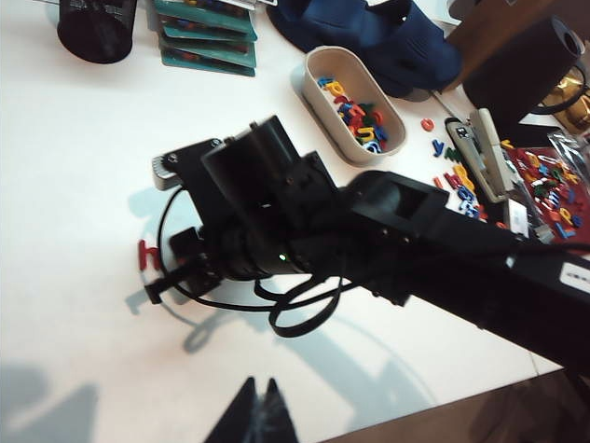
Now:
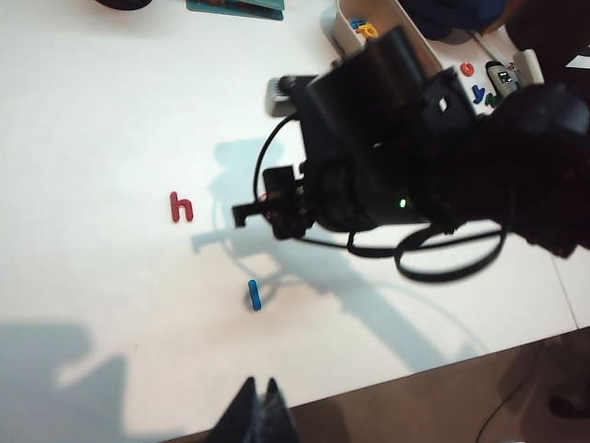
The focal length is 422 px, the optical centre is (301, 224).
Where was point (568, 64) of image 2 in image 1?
[520, 121]
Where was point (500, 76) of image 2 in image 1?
[457, 131]
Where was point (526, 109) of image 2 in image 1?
moved
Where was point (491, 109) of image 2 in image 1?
[450, 162]
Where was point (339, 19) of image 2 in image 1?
[307, 77]
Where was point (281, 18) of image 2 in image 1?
[252, 74]
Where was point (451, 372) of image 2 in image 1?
[423, 418]
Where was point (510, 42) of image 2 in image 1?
[467, 100]
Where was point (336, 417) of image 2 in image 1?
out of view
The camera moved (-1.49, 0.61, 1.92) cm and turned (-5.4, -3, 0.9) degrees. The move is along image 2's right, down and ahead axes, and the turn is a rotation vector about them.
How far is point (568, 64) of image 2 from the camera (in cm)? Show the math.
In image 1: (520, 121)
Lens distortion: small
With the camera's turn undone = (520, 121) rotated by (5.4, 3, -0.9) degrees = (554, 70)
Disparity in x = 554 - 568 = -14 px
Pixels from centre = 554 - 301 = 253 px
Depth = (focal length * move right - pixels from centre * move ahead) / disparity = (422 * (-1.49) - 253 * 1.92) / (-14) = (-628.78 - 485.76) / (-14) = -1114.54 / (-14) = 79.6 cm
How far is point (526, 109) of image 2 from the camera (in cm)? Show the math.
In image 1: it moved, so can't triangulate
Depth by eye: about 20.0 cm
